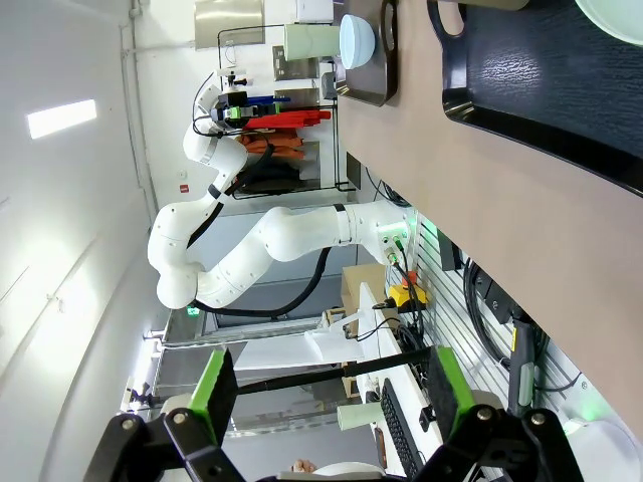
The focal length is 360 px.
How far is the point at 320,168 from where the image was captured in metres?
4.753

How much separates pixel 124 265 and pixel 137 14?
321.7 cm

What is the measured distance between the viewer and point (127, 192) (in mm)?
3698

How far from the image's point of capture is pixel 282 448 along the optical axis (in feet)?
9.258

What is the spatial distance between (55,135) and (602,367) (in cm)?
320.3

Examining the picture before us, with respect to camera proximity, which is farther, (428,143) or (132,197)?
(132,197)

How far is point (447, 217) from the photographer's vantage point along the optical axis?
1.560 ft

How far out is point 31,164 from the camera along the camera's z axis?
1.855m

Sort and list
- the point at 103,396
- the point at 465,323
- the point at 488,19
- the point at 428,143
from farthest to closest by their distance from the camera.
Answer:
the point at 103,396 → the point at 465,323 → the point at 428,143 → the point at 488,19

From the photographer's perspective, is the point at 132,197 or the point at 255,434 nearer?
the point at 255,434

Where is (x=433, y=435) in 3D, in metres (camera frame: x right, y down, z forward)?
(0.260, 0.451, 0.782)

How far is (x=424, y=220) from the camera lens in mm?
874

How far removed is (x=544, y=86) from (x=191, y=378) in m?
3.738

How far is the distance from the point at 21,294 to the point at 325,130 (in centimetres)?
389.9

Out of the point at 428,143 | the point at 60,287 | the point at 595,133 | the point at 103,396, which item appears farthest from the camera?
the point at 103,396

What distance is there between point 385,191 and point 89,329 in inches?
102.70

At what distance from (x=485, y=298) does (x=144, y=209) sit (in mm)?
4516

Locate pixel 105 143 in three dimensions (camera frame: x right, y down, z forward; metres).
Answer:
(-2.272, -1.098, 3.174)

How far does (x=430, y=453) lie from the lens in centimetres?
80.1

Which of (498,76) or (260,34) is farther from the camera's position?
(260,34)

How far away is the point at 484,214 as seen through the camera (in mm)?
385

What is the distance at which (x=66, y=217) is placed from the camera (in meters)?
2.331

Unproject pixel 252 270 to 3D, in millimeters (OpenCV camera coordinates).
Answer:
(-207, 59, 1008)
